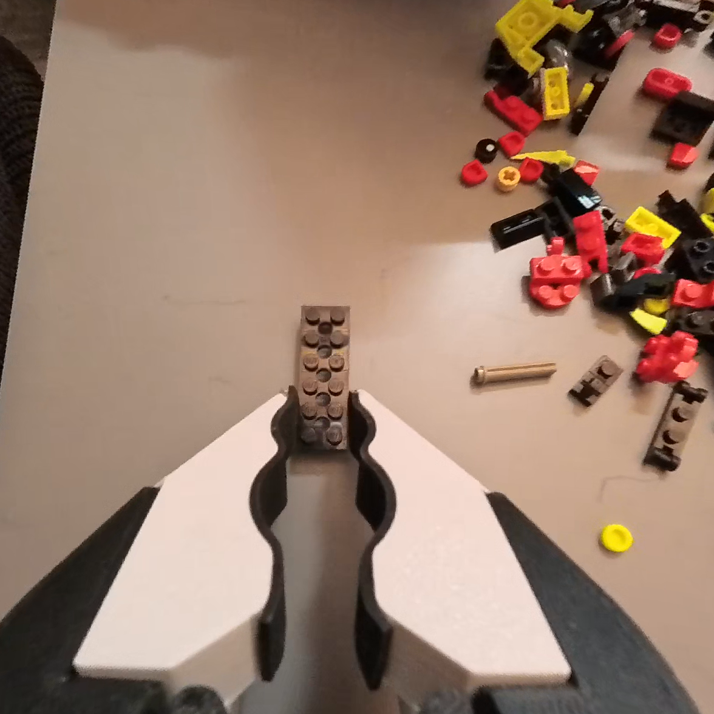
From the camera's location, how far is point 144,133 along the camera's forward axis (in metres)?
0.200

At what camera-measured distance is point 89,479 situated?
150 millimetres

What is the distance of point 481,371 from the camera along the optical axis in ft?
0.526

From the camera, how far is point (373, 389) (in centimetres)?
16.3

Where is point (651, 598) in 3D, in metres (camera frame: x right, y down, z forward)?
(0.086, 0.072, 0.139)

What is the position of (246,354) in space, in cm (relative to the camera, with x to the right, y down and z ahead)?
(-3.8, 0.1, 16.7)

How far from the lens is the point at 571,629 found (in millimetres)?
65

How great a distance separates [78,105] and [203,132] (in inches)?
2.08

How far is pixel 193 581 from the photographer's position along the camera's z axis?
0.069 meters

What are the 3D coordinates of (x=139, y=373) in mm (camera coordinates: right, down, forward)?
(-75, 7, 164)

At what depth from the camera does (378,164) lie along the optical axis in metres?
0.196

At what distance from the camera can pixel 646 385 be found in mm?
165

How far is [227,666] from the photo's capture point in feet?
0.198
